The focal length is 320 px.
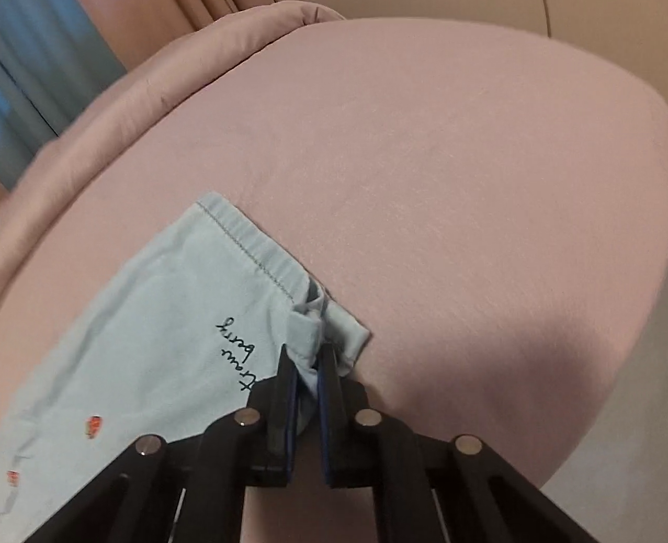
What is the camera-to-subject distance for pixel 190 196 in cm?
24.9

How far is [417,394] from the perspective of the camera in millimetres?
107

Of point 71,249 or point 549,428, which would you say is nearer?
point 549,428

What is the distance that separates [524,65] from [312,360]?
29.2 centimetres

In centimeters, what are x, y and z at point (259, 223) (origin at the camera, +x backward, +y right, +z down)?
(-19.0, -4.5, -2.9)

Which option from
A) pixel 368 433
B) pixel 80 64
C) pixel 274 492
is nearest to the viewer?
pixel 368 433

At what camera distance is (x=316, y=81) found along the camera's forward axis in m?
0.298

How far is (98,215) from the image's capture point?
1.122 feet

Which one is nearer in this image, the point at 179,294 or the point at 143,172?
the point at 179,294

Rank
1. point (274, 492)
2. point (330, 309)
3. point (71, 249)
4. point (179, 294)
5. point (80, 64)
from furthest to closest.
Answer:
point (80, 64), point (71, 249), point (179, 294), point (330, 309), point (274, 492)

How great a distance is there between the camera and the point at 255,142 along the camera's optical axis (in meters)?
0.258

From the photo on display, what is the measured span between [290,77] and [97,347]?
34.9cm

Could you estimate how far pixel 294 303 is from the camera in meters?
0.142

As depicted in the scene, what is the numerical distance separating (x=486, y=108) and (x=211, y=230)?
0.667 ft

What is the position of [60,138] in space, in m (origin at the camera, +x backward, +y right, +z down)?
(-0.798, -1.013, -0.511)

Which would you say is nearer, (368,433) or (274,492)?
(368,433)

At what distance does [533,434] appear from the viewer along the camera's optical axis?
3.29 inches

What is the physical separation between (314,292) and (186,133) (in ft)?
1.135

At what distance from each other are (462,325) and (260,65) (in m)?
0.500

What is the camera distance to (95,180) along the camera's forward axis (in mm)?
463

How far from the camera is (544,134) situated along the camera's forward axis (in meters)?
0.153

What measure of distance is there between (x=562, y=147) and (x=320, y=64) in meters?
0.297

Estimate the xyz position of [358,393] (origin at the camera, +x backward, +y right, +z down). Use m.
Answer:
(-0.094, 0.008, 0.037)
